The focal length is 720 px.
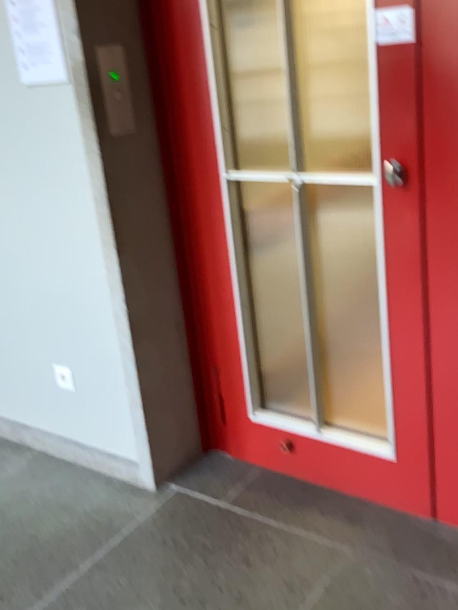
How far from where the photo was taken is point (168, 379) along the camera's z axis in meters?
2.54

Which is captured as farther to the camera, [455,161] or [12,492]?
[12,492]

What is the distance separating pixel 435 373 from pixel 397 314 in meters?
0.20

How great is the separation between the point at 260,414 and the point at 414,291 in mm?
815

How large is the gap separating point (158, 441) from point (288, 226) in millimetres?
909

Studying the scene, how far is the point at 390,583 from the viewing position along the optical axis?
206 centimetres

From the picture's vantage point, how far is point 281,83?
2555 mm

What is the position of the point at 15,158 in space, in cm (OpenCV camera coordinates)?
(-73, -51, 246)

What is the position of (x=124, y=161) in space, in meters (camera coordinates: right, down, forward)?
(-0.33, -0.45, 2.23)

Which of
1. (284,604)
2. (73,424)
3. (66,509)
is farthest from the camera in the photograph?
(73,424)

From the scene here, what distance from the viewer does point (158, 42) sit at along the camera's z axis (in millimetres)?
2235

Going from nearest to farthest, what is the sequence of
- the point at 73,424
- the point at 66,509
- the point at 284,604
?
the point at 284,604 < the point at 66,509 < the point at 73,424

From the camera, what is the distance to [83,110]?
85.2 inches

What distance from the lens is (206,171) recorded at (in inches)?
89.8

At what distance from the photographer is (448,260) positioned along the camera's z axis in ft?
6.24

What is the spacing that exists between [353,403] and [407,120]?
1.42 m

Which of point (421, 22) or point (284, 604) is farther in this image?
point (284, 604)

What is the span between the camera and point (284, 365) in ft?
9.40

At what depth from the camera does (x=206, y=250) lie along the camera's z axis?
2.39 metres

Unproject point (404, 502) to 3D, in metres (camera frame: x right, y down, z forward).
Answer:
(0.55, 0.62, 2.30)

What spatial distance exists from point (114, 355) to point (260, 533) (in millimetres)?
751

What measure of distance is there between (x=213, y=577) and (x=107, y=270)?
0.98m
